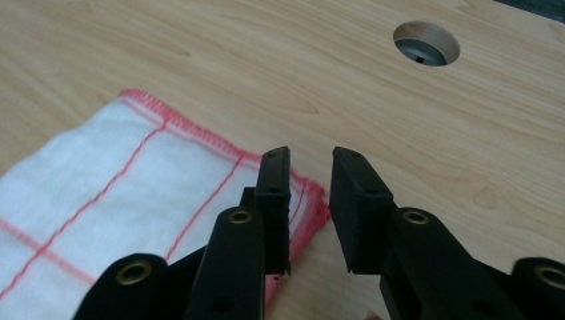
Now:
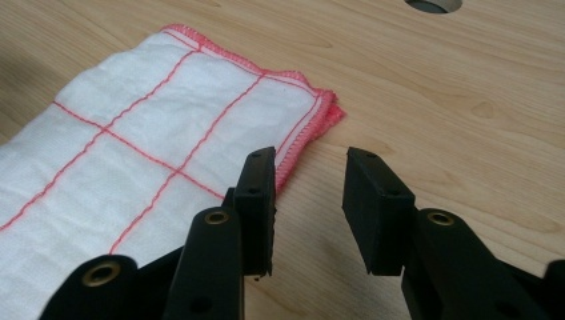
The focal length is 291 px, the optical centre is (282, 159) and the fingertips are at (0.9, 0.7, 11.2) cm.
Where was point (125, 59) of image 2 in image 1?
[73, 142]
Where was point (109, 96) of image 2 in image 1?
[51, 198]
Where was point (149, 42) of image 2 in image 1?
[104, 115]
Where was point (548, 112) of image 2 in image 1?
[553, 199]
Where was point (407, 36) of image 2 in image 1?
[401, 97]
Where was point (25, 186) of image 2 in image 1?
out of view
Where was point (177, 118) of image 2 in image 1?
[134, 231]
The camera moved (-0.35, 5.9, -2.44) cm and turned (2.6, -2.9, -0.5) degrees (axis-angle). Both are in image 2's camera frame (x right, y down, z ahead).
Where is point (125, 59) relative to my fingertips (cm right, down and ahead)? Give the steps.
Same point in image 1: (73, 142)
Lens distortion: small
Without the rotation = (73, 142) rotated by (-2.6, 2.9, 0.5) degrees = (95, 154)
Parallax in y = 154 - 59 = 95 px
Pixels from centre = 154 - 159 = -5 px
Depth = (focal length * move down - pixels from centre * move ahead) / parallax = (291 * 5.9 - (-5) * (-2.44)) / 95 = (1716.9 - 12.2) / 95 = 1704.7 / 95 = 17.9 cm
Right of the camera = (x - centre x) * depth / focal length = (125 - 282) * 17.9 / 291 = -9.7 cm
Down from the camera = (y - centre y) * depth / focal length = (59 - 159) * 17.9 / 291 = -6.2 cm
From the fingertips = (right, down, depth) - fingertips = (-9.7, -6.2, 17.9) - (0.9, 0.7, 11.2) = (-10.6, -6.9, 6.7) cm
If I closed now, would that point be between the fingertips? no
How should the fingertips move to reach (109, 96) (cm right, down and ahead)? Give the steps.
Same point in image 1: (51, 198)
Lens distortion: small
Without the rotation = (51, 198) rotated by (-2.6, 2.9, 0.5) degrees = (72, 208)
Parallax in y = 208 - 96 = 112 px
Pixels from centre = 208 - 159 = 49 px
Depth = (focal length * move down - pixels from centre * move ahead) / parallax = (291 * 5.9 - 49 * (-2.44)) / 112 = (1716.9 - (-119.56)) / 112 = 1836.46 / 112 = 16.4 cm
Right of the camera = (x - centre x) * depth / focal length = (109 - 282) * 16.4 / 291 = -9.7 cm
Down from the camera = (y - centre y) * depth / focal length = (96 - 159) * 16.4 / 291 = -3.6 cm
From the fingertips = (right, down, depth) - fingertips = (-9.7, -3.6, 16.4) - (0.9, 0.7, 11.2) = (-10.6, -4.3, 5.2) cm
If I closed now, would that point be between the fingertips? no
